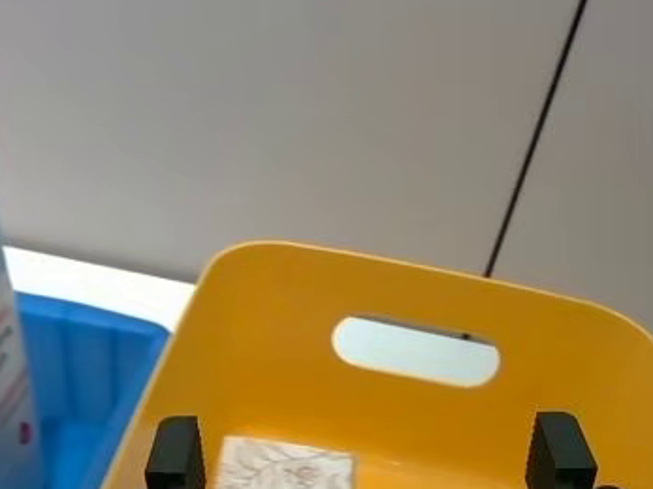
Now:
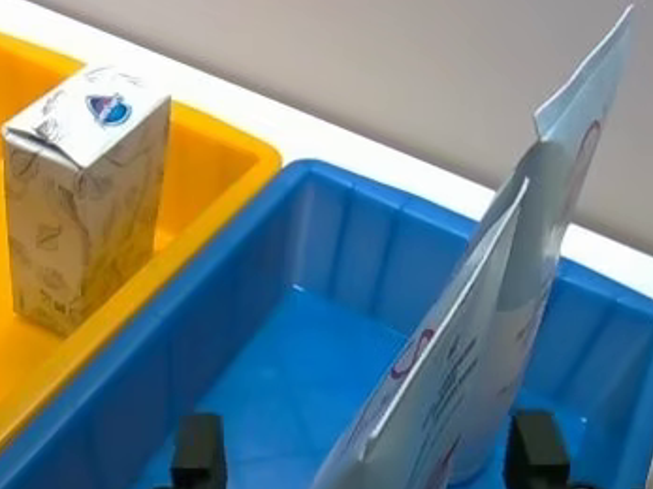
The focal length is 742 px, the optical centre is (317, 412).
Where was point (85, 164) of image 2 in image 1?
out of view
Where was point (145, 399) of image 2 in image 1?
out of view
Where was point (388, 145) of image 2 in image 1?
out of view
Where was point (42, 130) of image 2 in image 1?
out of view
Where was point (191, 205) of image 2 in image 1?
out of view
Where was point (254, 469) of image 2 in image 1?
out of view
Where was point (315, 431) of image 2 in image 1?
out of view
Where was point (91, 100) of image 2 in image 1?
out of view
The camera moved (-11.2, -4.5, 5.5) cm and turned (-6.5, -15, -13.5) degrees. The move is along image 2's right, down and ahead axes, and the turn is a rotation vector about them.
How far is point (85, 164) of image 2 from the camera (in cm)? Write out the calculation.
In image 1: out of view, so can't triangulate
Estimated depth ~ 26.0 cm
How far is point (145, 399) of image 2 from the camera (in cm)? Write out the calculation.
In image 1: out of view, so can't triangulate
Estimated depth ~ 27.6 cm
